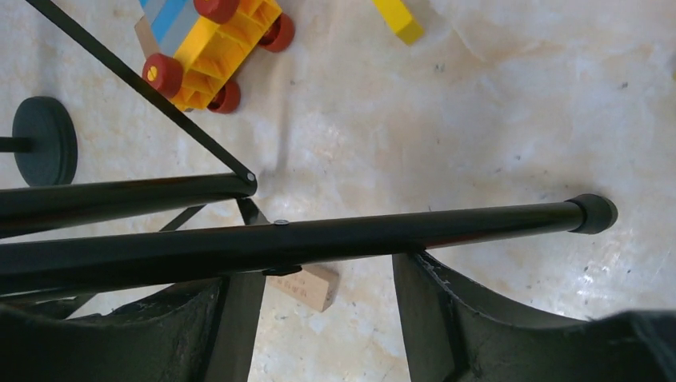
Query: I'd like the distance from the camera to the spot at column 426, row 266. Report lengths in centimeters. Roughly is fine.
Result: 10 cm.
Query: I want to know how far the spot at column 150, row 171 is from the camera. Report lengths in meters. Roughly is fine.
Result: 0.32 m.
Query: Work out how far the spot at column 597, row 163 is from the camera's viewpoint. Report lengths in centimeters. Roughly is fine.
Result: 17 cm.
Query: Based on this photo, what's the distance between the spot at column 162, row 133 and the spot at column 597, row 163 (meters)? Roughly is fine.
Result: 0.32 m.
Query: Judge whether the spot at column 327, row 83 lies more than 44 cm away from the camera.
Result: No.
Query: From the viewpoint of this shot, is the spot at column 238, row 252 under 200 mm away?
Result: Yes.
